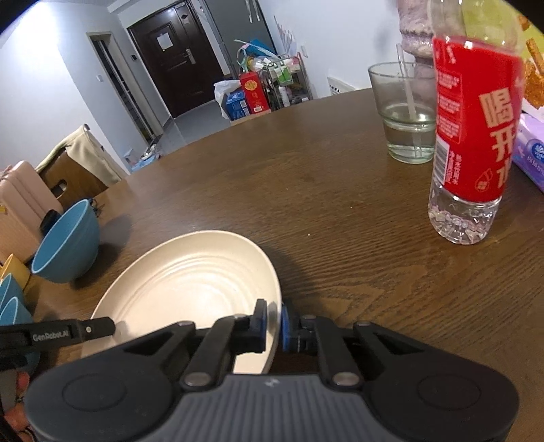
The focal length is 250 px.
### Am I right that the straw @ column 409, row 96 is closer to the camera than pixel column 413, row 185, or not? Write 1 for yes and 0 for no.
1

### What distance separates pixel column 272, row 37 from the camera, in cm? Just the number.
202.6

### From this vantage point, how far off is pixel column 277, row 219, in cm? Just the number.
26.2

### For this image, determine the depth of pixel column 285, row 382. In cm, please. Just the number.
5.5

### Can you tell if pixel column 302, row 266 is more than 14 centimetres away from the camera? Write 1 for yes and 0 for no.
1

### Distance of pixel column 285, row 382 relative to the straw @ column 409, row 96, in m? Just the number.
0.266

